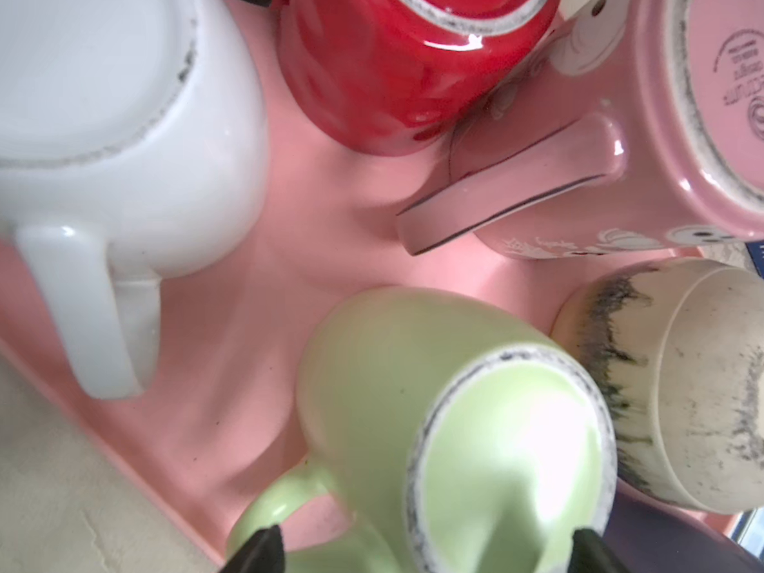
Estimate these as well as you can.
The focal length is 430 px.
<question>Distance, please: fingertips to the green handle @ (345, 566). Reply in plain English.</question>
<answer>Distance from the fingertips to the green handle @ (345, 566): 3.0 cm.</answer>
<question>Compute the x-y correction (end-effector frame, no approach) needed to point the gripper at the green mug @ (453, 416). Reply in plain English.</question>
<answer>The alignment correction needed for the green mug @ (453, 416) in the tool frame is 0.7 cm right and 1.8 cm up.</answer>
<question>The pink tray @ (200, 440) sideways from the fingers: how far? Reply in plain English.</question>
<answer>With respect to the gripper tips, the lateral displacement of the pink tray @ (200, 440) is 8.5 cm left.</answer>
<question>From the wrist camera's point of view, how high or low is the white mug @ (45, 72) relative to the gripper's aim? Reply in plain English.</question>
<answer>To bring the jaws onto the white mug @ (45, 72) vertically in the wrist view, the gripper should travel 8.2 cm up.</answer>
<question>Is the white mug @ (45, 72) leftwards compared to the claw? Answer yes or no.</question>
<answer>Yes.</answer>
<question>how far away is the pink tray @ (200, 440) from the camera in this shot
Reply in plain English.</question>
<answer>The photo places the pink tray @ (200, 440) at a depth of 16.7 cm.</answer>
